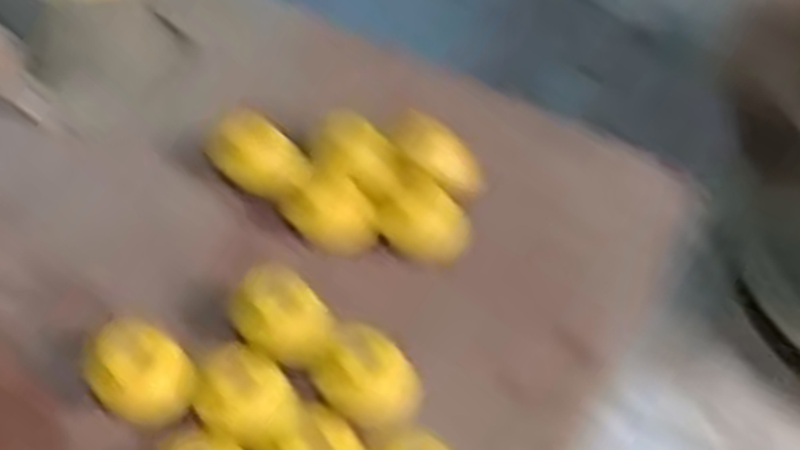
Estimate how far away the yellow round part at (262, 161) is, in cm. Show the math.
Opposite edges: (216, 123), (293, 190)
Real span ≈ 6.2 cm
Span in pixels = sqrt((293 - 216)^2 + (190 - 123)^2) = 102 px
Focal length ≈ 1170 px
Depth = focal length * real span / span in pixels = 1170 * 6.2 / 102 = 71.1 cm
